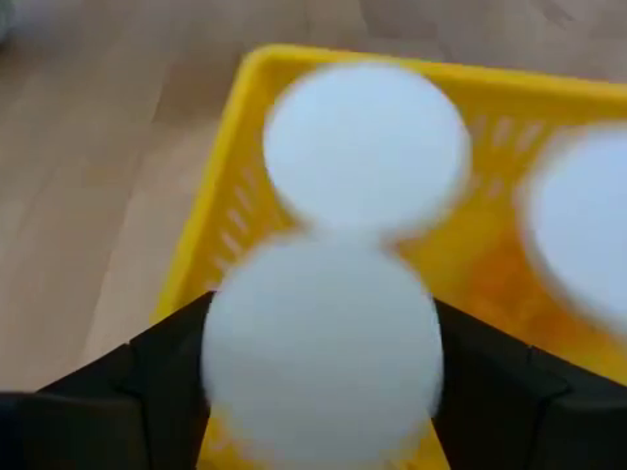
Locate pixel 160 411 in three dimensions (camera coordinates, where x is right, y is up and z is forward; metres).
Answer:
(-0.023, -0.026, 0.060)

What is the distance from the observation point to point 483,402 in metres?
0.07

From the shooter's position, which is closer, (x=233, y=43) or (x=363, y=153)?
(x=363, y=153)

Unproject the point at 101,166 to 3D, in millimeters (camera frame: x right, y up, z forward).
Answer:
(-109, 35, 208)

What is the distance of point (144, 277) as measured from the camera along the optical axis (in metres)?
0.16

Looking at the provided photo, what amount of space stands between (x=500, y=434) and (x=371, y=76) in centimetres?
8.1

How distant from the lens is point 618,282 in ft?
0.28

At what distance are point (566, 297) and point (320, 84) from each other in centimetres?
7.2

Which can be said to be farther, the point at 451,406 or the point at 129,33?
the point at 129,33

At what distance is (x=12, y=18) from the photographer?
272 millimetres

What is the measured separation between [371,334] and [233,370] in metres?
0.03

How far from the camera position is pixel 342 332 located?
0.08 meters

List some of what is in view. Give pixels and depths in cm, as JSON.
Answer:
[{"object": "white-capped pill bottle", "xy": [320, 346], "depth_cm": 7.9}]

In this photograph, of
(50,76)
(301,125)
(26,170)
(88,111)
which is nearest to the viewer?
(301,125)

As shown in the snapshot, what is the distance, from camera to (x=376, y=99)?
10.3 cm

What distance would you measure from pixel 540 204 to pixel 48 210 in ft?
0.64

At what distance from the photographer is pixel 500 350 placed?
0.248 feet

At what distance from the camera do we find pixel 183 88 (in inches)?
10.26
